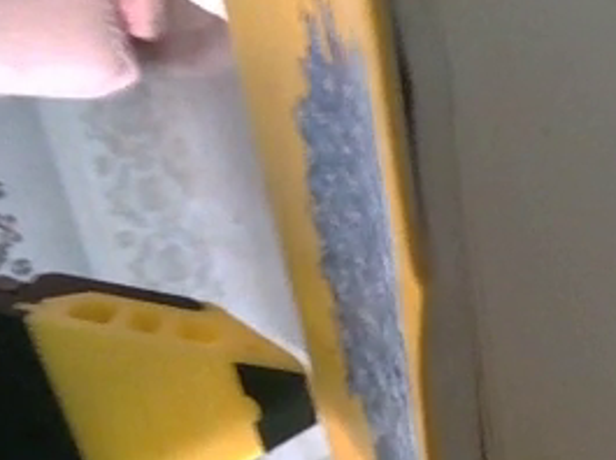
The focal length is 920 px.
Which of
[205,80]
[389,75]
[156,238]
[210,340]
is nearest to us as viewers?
[389,75]

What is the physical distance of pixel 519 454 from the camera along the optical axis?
0.083 m

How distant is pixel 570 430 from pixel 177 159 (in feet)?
0.824

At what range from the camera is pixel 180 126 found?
0.303 m

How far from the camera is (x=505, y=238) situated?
0.079 meters

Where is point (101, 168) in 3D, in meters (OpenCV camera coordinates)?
(-0.102, -0.029, 0.496)

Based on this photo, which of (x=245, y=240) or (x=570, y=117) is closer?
(x=570, y=117)

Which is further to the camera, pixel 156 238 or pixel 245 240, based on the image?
pixel 156 238

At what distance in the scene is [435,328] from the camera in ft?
0.205

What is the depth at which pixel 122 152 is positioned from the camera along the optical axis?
0.421 meters

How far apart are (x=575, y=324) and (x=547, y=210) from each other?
0.037ft

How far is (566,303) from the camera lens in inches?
3.21

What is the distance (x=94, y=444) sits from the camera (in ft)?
0.711

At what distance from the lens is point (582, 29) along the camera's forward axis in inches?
3.09

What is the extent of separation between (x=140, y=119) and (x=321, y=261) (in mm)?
215

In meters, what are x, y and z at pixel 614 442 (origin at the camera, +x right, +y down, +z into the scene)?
(0.030, 0.021, 0.085)
